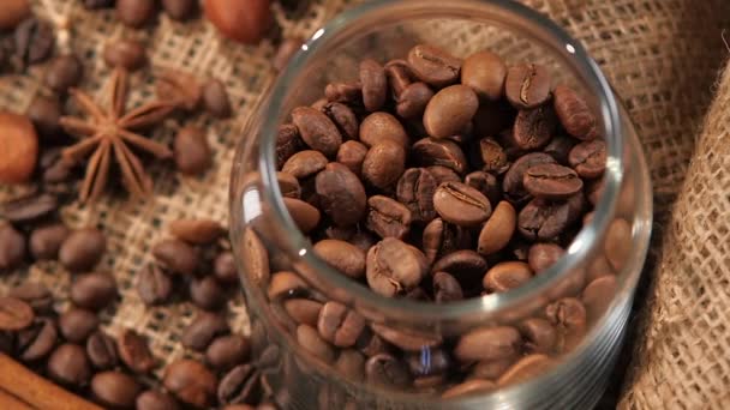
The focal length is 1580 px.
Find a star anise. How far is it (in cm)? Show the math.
Pixel: (113, 139)
Opposite edges: (97, 198), (123, 68)
Apparent size = √((123 − 97)² + (198 − 68)²) = 133 px
Physical size ≈ 2.9 cm
Depth = focal length × physical size ÷ apparent size = 1580 × 2.9 ÷ 133 = 34.5 cm
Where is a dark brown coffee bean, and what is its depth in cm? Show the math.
Pixel: (489, 344)
Opposite edges: (454, 350), (521, 338)
Apparent size = √((521 − 454)² + (350 − 338)²) = 68 px
Physical size ≈ 1.1 cm
Depth = focal length × physical size ÷ apparent size = 1580 × 1.1 ÷ 68 = 25.6 cm
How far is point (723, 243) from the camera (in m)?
0.290
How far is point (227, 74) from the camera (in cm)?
35.7
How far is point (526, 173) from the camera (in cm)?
28.3
